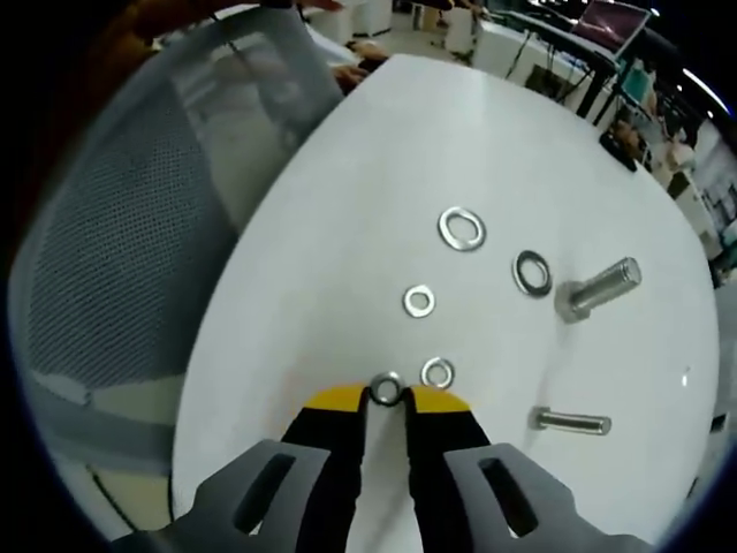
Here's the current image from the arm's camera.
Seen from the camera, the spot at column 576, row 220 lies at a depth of 17.0 cm.
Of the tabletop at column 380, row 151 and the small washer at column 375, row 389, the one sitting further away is the tabletop.
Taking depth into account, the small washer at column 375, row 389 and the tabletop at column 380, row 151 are 18.4 cm apart.
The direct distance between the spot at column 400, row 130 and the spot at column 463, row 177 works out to 8.2 cm.
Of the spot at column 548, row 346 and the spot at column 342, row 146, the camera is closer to the spot at column 548, row 346.
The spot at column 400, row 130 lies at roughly 20.4 cm from the camera.
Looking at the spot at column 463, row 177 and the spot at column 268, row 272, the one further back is the spot at column 463, row 177.
